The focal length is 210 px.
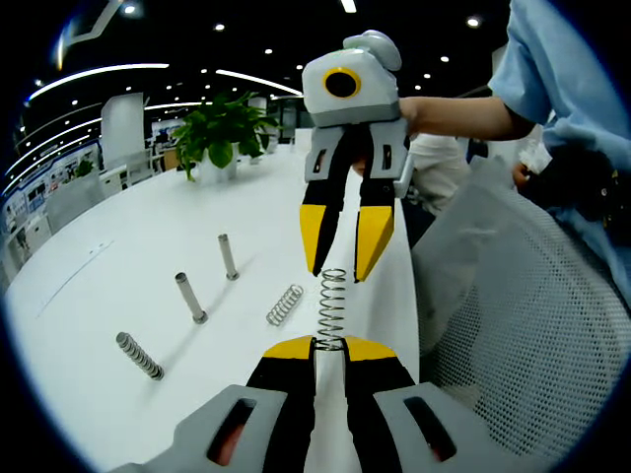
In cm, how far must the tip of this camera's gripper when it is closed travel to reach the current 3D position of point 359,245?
5.9

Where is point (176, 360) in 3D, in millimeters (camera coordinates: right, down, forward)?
(-137, 113, 135)

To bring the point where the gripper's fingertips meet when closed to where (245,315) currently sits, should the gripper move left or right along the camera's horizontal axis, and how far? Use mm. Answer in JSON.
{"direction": "left", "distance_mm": 84}

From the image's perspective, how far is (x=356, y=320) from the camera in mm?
201

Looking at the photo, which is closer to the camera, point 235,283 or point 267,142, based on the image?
point 235,283

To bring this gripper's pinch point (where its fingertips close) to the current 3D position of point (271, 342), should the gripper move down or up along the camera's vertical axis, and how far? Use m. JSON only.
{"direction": "down", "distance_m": 0.036}

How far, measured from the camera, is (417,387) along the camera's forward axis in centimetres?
5.2

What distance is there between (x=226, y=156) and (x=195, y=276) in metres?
0.424

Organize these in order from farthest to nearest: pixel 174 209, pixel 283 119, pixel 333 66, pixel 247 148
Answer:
1. pixel 283 119
2. pixel 247 148
3. pixel 174 209
4. pixel 333 66

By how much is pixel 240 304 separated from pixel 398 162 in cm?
20.6

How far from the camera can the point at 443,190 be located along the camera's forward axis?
2.787 feet

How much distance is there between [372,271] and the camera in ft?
0.891

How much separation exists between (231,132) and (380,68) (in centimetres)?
53.4

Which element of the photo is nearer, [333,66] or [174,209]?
[333,66]

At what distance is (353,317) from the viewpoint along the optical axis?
0.204m

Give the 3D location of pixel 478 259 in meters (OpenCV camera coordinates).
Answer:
(0.183, 0.024, 0.199)

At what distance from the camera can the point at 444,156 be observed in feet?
2.504

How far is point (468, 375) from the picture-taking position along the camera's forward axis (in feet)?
0.440

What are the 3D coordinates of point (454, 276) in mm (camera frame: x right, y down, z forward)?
(163, 47, 225)

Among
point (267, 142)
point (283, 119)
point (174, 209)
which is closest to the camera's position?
point (174, 209)

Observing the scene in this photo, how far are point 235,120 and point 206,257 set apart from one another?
43.5cm

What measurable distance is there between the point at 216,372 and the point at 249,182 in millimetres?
576

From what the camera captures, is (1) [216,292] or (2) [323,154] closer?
(2) [323,154]

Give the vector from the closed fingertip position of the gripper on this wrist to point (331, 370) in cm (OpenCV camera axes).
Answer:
(0.3, 5.1, 3.6)

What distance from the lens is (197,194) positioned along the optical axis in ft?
1.689

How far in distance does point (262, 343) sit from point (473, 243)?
0.861 feet

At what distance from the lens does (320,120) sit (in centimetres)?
16.3
